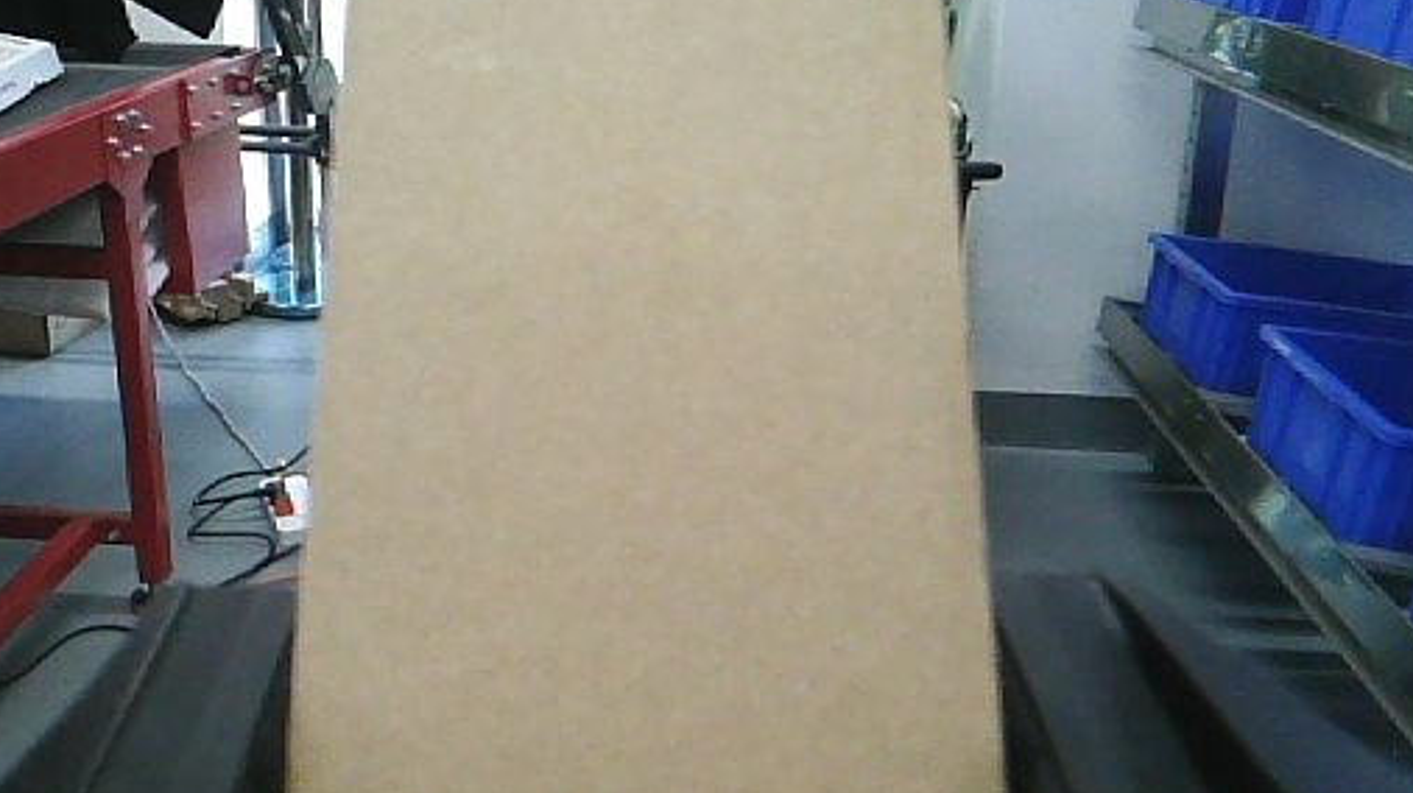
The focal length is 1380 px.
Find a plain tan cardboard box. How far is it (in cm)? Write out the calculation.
Position in the image: (640, 224)
Endpoints: (328, 337), (964, 337)
Size in the image = 964 - 328 = 636 px
Real size ≈ 4.1 cm
Depth = focal length * real size / size in the image = 1380 * 4.1 / 636 = 8.9 cm
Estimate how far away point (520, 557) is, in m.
0.09
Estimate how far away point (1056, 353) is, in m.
2.43
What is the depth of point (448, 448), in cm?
8.7
